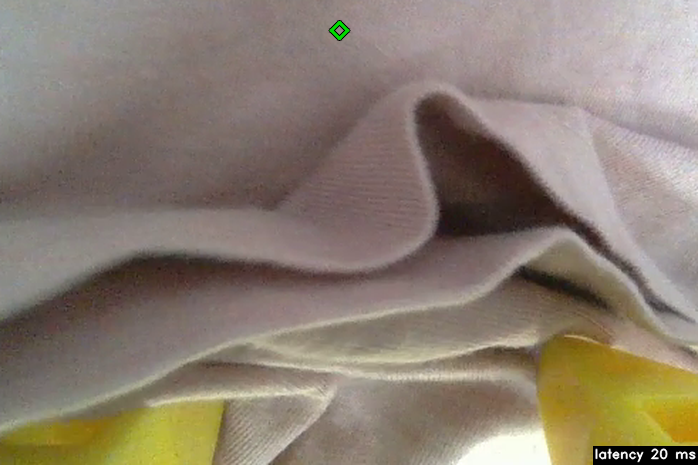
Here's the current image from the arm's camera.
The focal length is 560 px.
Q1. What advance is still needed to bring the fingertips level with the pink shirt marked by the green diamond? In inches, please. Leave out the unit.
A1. 0.5

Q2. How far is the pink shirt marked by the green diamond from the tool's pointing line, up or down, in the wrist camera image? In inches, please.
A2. 2.1 up

